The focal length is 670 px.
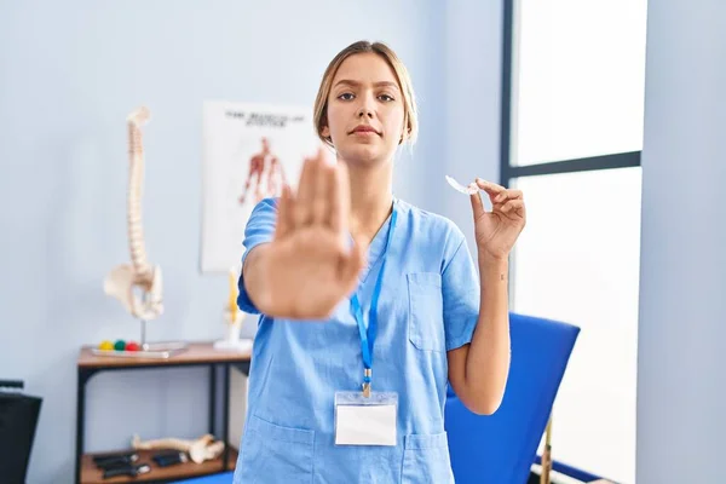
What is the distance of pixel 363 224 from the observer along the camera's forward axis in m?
1.12

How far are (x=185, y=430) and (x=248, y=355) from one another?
1.65 feet

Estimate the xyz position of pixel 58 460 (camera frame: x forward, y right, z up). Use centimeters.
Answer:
(262, -119, -85)

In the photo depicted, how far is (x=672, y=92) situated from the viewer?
6.23 feet

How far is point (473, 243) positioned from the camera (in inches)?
116

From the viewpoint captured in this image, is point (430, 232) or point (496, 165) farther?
point (496, 165)

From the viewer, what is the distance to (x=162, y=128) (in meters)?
2.75

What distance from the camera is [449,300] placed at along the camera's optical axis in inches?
43.9

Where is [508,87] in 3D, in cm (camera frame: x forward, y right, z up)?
(281, 61, 65)

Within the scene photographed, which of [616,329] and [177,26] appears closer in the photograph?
[616,329]

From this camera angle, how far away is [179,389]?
279 cm

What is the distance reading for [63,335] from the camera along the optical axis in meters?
2.62

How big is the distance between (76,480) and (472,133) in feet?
6.84

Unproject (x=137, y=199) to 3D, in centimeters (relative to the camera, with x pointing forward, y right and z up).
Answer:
(253, -85, 16)

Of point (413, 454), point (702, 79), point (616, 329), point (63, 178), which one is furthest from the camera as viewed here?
point (63, 178)

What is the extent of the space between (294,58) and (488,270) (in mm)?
2129

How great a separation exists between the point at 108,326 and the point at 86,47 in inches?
43.4

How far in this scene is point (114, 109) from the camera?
268cm

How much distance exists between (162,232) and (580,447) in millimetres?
1808

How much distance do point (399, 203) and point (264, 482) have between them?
20.1 inches

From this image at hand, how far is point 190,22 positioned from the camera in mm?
2785

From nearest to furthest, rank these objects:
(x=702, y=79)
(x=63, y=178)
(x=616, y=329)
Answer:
(x=702, y=79)
(x=616, y=329)
(x=63, y=178)

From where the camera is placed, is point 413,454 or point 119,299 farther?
point 119,299
